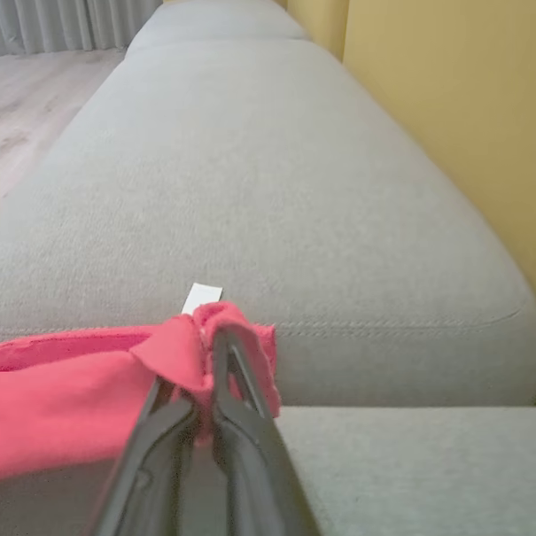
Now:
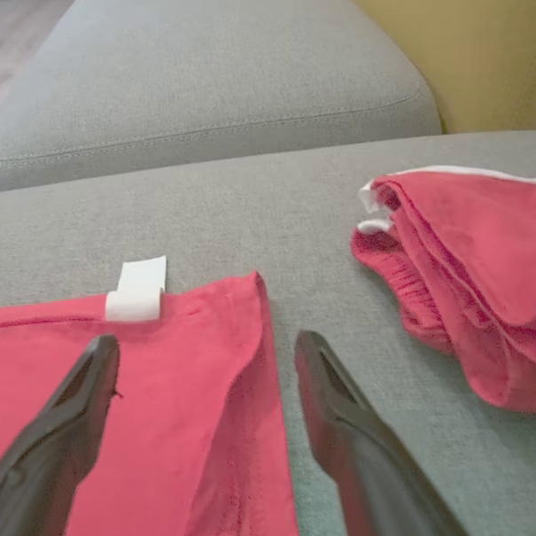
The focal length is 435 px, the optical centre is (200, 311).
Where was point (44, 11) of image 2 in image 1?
[69, 75]
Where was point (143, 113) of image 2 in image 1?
[163, 294]
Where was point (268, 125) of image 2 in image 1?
[330, 333]
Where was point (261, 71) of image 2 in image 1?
[322, 250]
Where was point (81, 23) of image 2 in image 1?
[101, 131]
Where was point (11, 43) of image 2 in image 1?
[31, 104]
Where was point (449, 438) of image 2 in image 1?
out of view
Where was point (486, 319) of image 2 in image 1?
out of view
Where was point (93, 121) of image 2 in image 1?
[96, 295]
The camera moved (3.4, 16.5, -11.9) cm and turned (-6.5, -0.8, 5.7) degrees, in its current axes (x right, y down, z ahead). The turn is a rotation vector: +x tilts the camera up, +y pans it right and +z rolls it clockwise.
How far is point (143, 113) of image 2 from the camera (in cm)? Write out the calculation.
In image 1: (163, 294)
Lens distortion: small
With the camera's turn undone = (163, 294) rotated by (6.5, 0.8, -5.7) degrees = (165, 248)
Parallax in y = 248 - 113 = 135 px
Pixels from centre = 248 - 311 = -63 px
Depth = (focal length * move down - pixels from centre * move ahead) / parallax = (435 * 16.5 - (-63) * (-11.9)) / 135 = (7177.5 - 749.7) / 135 = 6427.8 / 135 = 47.6 cm
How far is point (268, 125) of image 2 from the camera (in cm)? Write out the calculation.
In image 1: (330, 333)
Lens distortion: small
With the camera's turn undone = (330, 333) rotated by (6.5, 0.8, -5.7) degrees = (336, 270)
Parallax in y = 270 - 125 = 145 px
Pixels from centre = 270 - 311 = -41 px
Depth = (focal length * move down - pixels from centre * move ahead) / parallax = (435 * 16.5 - (-41) * (-11.9)) / 145 = (7177.5 - 487.9) / 145 = 6689.6 / 145 = 46.1 cm
